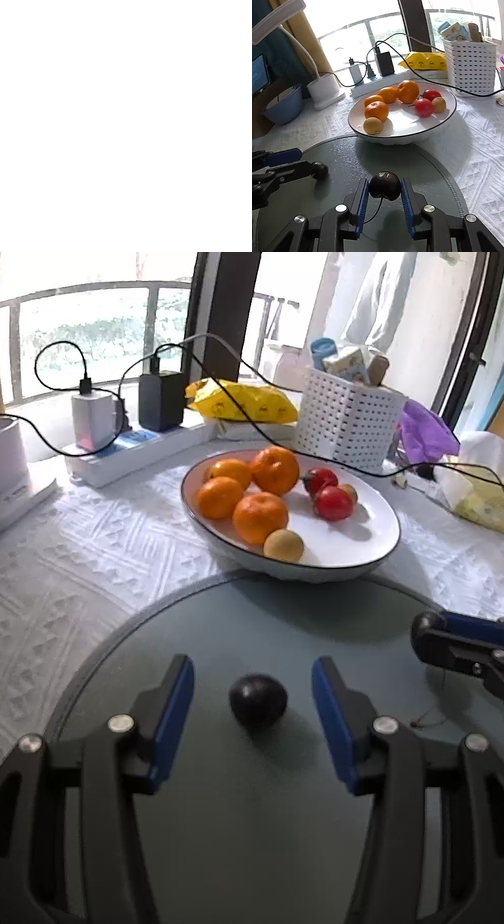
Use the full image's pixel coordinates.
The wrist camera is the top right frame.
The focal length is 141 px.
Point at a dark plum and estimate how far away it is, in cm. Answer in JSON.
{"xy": [384, 185], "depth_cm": 10.9}
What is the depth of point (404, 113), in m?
0.233
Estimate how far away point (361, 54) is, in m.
1.586
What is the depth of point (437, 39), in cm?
137.2
